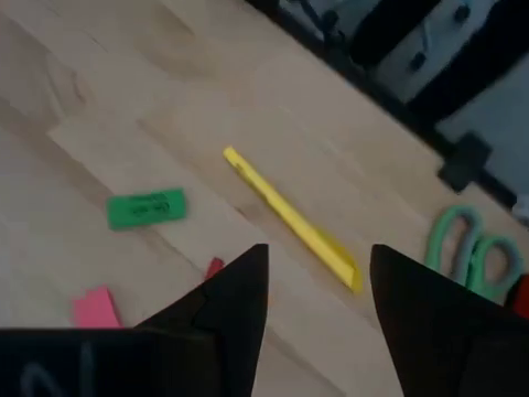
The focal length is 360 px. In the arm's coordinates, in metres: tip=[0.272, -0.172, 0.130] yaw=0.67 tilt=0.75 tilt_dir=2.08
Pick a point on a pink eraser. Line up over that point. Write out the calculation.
Pink eraser: pixel (95, 310)
Going straight down, the gripper lands at: (280, 309)
Gap right in the picture: about -0.111 m
Gap up in the picture: about -0.003 m
Picture right, in the arm's axes = (cos(yaw), sin(yaw)) = (cos(0.67), sin(0.67)) = (0.784, 0.621)
Picture up, in the arm's axes = (-sin(yaw), cos(yaw)) = (-0.621, 0.784)
Move = gap right * picture right + gap up * picture up = -0.111 * (0.784, 0.621) + (-0.003) * (-0.621, 0.784) = (-0.085, -0.071) m
New position = tip + move = (0.272, -0.172) + (-0.085, -0.071) = (0.187, -0.243) m
Length of the move = sqrt((-0.085)^2 + (-0.071)^2) = 0.111 m
Lined up to begin with (within 0.02 m)? 0.111 >= 0.02, so no
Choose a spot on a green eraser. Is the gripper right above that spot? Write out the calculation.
Green eraser: pixel (136, 210)
Going straight down, the gripper lands at: (280, 309)
Gap right in the picture: about -0.097 m
Gap up in the picture: about 0.061 m
Picture right, in the arm's axes = (cos(yaw), sin(yaw)) = (cos(0.67), sin(0.67)) = (0.784, 0.621)
Picture up, in the arm's axes = (-sin(yaw), cos(yaw)) = (-0.621, 0.784)
Move = gap right * picture right + gap up * picture up = -0.097 * (0.784, 0.621) + 0.061 * (-0.621, 0.784) = (-0.114, -0.012) m
New position = tip + move = (0.272, -0.172) + (-0.114, -0.012) = (0.158, -0.184) m
Length of the move = sqrt((-0.114)^2 + (-0.012)^2) = 0.115 m
Lined up (within 0.02 m)? 0.115 >= 0.02, so no
